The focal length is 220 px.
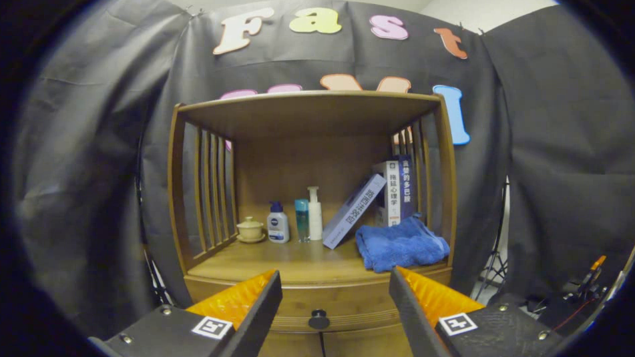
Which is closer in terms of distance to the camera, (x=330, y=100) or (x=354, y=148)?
(x=330, y=100)

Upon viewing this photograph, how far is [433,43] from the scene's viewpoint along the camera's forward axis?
78.2 cm

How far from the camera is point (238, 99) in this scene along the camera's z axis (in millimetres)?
364

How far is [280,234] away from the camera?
2.018 feet

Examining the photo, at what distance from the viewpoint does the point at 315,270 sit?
1.310 feet

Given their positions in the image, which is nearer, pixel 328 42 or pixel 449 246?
pixel 449 246

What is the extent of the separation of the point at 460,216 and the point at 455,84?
696 mm

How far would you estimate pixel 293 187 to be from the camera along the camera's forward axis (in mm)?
719

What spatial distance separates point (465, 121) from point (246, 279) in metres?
1.02

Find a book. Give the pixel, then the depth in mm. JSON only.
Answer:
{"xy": [352, 211], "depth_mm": 540}

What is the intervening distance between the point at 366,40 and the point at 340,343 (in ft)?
3.91

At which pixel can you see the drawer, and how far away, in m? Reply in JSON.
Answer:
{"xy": [319, 313], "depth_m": 0.325}

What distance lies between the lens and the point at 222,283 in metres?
0.34

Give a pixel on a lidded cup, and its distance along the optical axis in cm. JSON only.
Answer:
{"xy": [250, 229], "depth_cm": 60.4}

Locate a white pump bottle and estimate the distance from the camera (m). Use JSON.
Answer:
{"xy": [314, 213], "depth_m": 0.650}

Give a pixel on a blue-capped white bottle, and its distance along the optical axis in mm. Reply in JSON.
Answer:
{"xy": [278, 223], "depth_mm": 618}

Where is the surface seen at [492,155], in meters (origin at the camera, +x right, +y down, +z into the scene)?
(0.800, -0.136, 0.768)

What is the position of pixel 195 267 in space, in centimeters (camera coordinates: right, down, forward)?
(-26.9, 21.2, 38.0)

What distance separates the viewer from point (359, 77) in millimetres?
756

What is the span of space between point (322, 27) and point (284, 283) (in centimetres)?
108.8

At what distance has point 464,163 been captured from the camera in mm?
764

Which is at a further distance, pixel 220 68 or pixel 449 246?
pixel 220 68

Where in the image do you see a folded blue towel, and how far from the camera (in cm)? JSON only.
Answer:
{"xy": [400, 243], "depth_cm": 37.5}
